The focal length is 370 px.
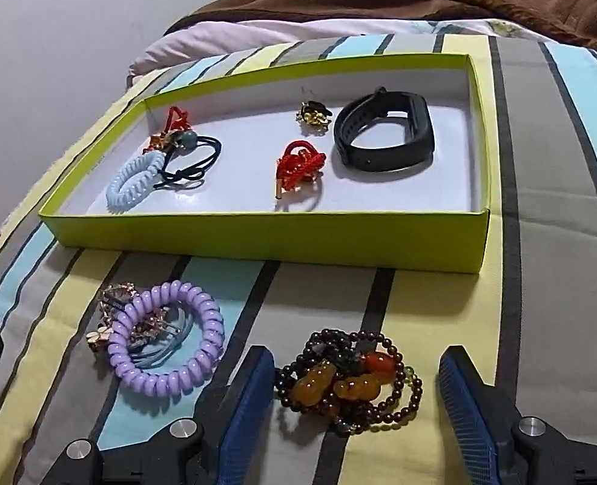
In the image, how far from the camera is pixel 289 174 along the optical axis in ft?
0.606

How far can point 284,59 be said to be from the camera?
0.341m

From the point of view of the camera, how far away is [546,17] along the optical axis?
1.228ft

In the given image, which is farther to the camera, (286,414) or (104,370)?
(104,370)

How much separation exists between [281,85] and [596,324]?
0.251 m

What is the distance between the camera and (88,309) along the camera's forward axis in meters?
0.190

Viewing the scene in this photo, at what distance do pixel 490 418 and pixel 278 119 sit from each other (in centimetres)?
23.7

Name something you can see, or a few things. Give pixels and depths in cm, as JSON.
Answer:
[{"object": "green tray", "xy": [260, 228], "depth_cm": 15.1}]

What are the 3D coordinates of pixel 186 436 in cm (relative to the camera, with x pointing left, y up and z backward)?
(2.7, -4.3, -7.4)

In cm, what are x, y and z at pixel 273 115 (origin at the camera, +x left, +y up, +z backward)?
(2.0, 9.3, -26.5)

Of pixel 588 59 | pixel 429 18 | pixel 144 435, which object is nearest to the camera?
pixel 144 435

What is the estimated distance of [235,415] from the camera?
0.277 ft

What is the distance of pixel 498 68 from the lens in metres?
0.247

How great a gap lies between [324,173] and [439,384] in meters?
0.128

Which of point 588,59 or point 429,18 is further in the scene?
point 429,18

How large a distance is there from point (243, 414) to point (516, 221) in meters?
0.137

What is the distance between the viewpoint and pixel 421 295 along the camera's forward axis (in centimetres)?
13.8

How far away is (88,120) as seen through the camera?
1.187 m
